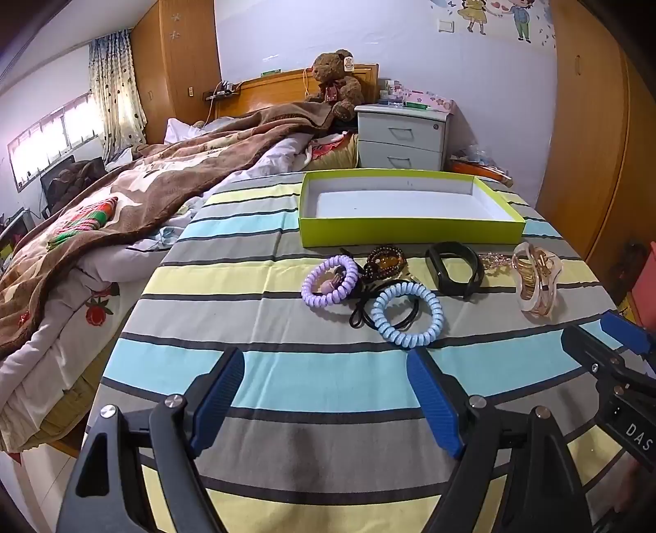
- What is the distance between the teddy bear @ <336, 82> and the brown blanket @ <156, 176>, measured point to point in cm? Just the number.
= 97
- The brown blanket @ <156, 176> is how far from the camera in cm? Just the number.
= 69
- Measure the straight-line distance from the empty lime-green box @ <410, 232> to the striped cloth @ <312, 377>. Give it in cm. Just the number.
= 18
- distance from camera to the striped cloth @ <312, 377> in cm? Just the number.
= 16
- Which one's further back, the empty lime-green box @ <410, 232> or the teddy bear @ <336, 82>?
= teddy bear
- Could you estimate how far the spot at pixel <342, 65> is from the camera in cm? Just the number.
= 92
